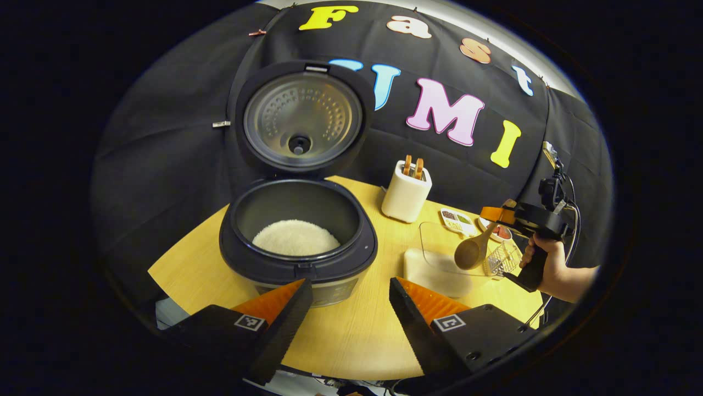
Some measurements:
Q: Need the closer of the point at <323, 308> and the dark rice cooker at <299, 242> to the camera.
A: the point at <323, 308>
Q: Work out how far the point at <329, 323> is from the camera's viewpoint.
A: 22.5 centimeters
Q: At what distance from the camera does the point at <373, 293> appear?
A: 30.1 centimeters
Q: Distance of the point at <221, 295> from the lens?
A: 20.1 centimeters
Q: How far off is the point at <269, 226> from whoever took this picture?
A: 32.9 centimeters
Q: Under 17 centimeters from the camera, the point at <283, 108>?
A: no
